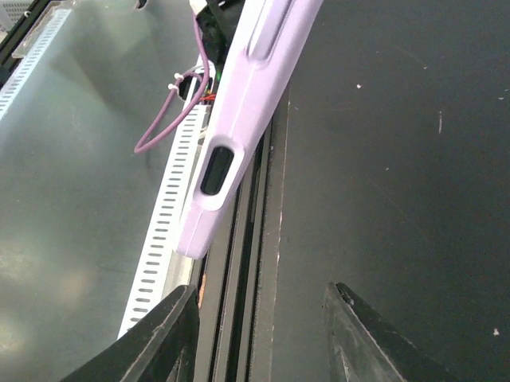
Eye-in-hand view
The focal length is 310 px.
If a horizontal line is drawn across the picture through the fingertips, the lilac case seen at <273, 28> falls above it.
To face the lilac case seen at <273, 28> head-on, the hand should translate 0 cm to the right and 7 cm up.
